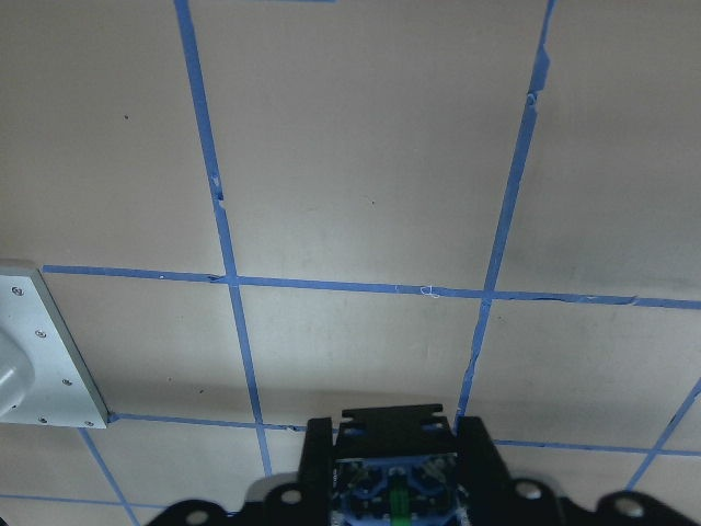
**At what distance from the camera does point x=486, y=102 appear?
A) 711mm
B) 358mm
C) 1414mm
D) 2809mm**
B)

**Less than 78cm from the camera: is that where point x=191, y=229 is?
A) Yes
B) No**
A)

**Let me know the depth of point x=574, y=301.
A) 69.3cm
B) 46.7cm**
B)

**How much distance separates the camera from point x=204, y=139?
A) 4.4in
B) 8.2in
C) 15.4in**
C)

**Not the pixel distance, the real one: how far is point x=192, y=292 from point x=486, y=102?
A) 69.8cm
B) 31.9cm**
B)

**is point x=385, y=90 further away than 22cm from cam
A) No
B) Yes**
B)

